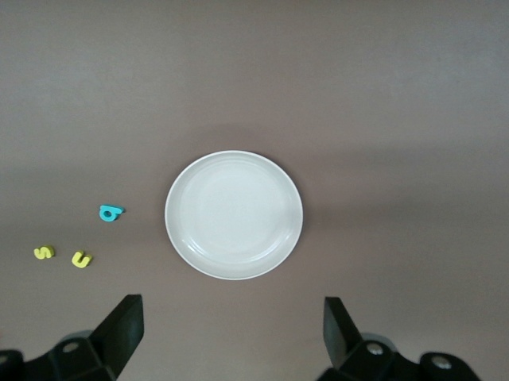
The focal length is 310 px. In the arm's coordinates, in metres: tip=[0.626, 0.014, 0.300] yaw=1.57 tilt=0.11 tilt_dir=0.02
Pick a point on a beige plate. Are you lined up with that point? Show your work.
Beige plate: at (235, 215)
Where the gripper would land: (246, 186)
Error right in the image ≈ -0.018 m
Error up in the image ≈ -0.045 m
Image right, in the arm's axes = (cos(yaw), sin(yaw)) = (cos(1.57), sin(1.57)) = (0.001, 1.000)
Image up, in the arm's axes = (-sin(yaw), cos(yaw)) = (-1.000, 0.001)
Move = error right × image right + error up × image up = -0.018 × (0.001, 1.000) + (-0.045) × (-1.000, 0.001) = (0.045, -0.018) m
Goal = tip + move = (0.626, 0.014) + (0.045, -0.018) = (0.671, -0.004) m
Distance to move = √(0.045² + (-0.018)²) = 0.048 m
Lined up (within 0.02 m)? 0.048 ≥ 0.02, so no
